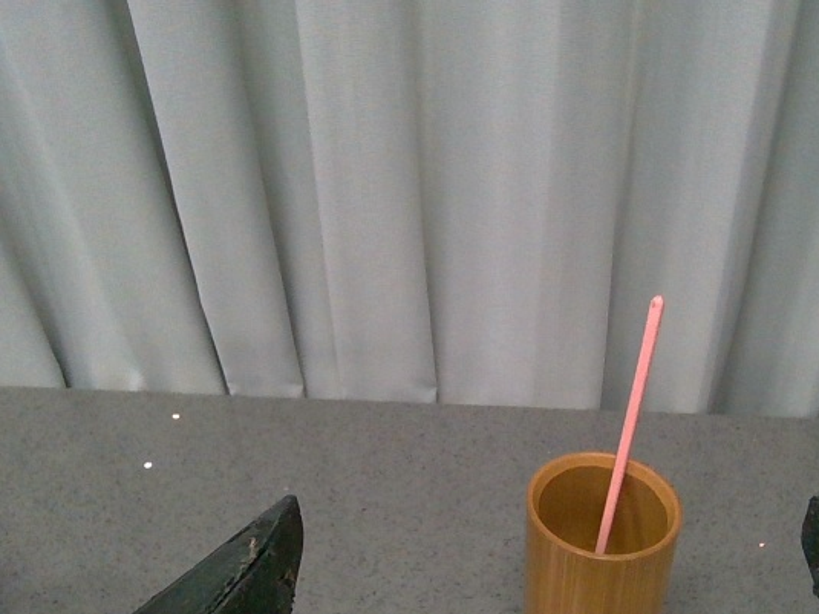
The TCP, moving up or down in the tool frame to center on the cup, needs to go 18.9 cm down.
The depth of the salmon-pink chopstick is 33.9 cm.
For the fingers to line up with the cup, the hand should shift 4.5 cm right.
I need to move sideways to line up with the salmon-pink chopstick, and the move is 8.3 cm right.
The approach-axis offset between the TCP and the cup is 13.5 cm.
